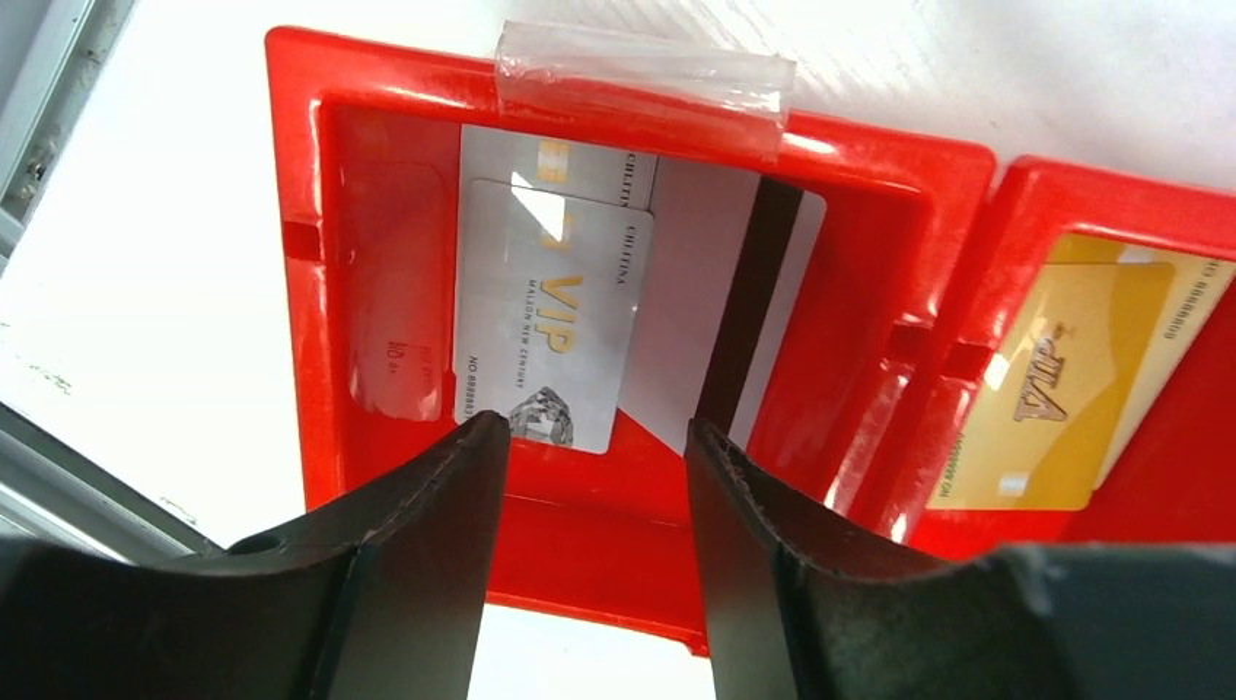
Considering the location of the tan-yellow card seen at column 1028, row 458, what displacement along the camera's left/right, up/down and forward/back would the white card seen at column 551, row 247 need to reach it?
[1] left by 15.2 centimeters, up by 6.6 centimeters and forward by 1.0 centimeters [2] left by 15.2 centimeters, down by 6.6 centimeters and forward by 1.0 centimeters [3] right by 15.2 centimeters, down by 6.6 centimeters and forward by 1.0 centimeters [4] right by 15.2 centimeters, up by 6.6 centimeters and forward by 1.0 centimeters
3
Check this for me: is the white card seen at column 551, row 247 wider than 12 centimeters?
[1] No [2] Yes
1
